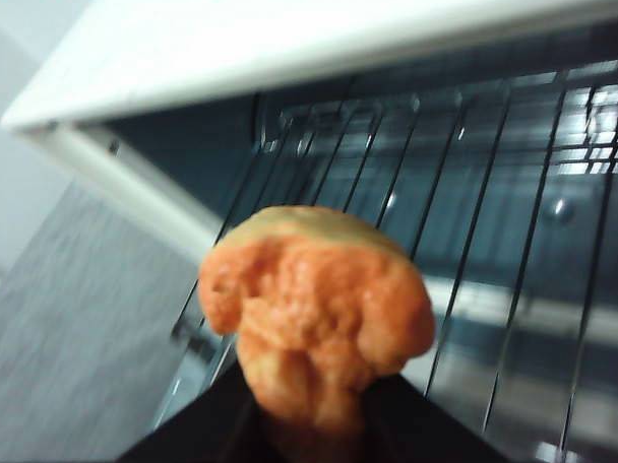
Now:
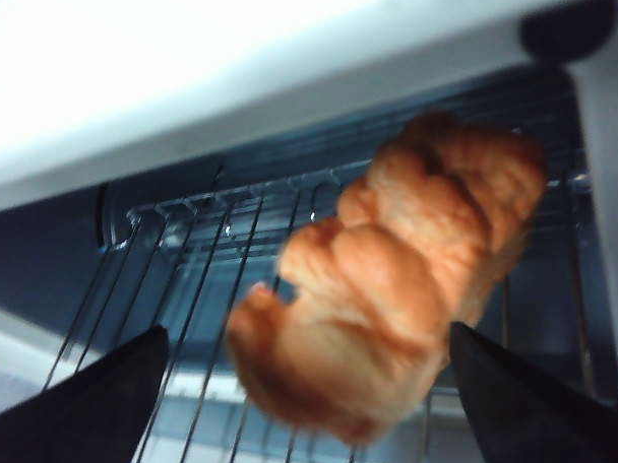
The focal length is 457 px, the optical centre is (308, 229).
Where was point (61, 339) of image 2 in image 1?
[220, 224]
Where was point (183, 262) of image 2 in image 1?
[317, 169]
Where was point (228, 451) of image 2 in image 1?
hidden
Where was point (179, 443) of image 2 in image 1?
hidden
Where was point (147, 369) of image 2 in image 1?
on the gripper
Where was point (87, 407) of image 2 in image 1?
on the gripper
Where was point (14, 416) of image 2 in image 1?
on the gripper
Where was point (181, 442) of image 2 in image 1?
hidden
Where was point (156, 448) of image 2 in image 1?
hidden
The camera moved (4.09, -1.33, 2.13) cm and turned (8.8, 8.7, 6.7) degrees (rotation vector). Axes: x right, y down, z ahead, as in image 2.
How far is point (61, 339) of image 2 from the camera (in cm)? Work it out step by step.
In image 1: (220, 224)
Lens distortion: small
Corrected for the turn = (220, 224) rotated by (-8.8, -8.7, -6.7) degrees = (148, 311)
Shift in x = 148 - 61 = 87 px
Pixels from centre = 148 - 308 = -160 px
Depth = (focal length * move right - pixels from centre * move ahead) / shift = (457 * 4.09 - (-160) * 2.13) / 87 = (1869.13 - (-340.8)) / 87 = 2209.93 / 87 = 25.4 cm
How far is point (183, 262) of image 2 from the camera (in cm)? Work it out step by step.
In image 1: (317, 169)
Lens distortion: small
Corrected for the turn = (317, 169) rotated by (-8.8, -8.7, -6.7) degrees = (244, 243)
Shift in x = 244 - 183 = 61 px
Pixels from centre = 244 - 308 = -64 px
Depth = (focal length * move right - pixels from centre * move ahead) / shift = (457 * 4.09 - (-64) * 2.13) / 61 = (1869.13 - (-136.32)) / 61 = 2005.45 / 61 = 32.9 cm
